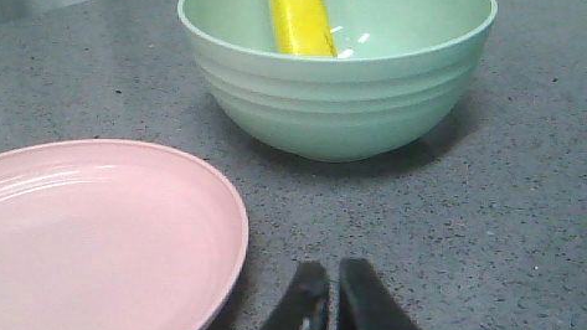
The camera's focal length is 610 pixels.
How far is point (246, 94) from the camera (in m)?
0.329
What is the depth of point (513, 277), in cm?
31.2
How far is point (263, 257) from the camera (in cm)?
32.2
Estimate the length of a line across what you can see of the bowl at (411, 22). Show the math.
Physical size ≈ 16.0 cm
Opposite edges: (195, 59), (479, 59)
Apparent size = 479 - 195 = 284 px
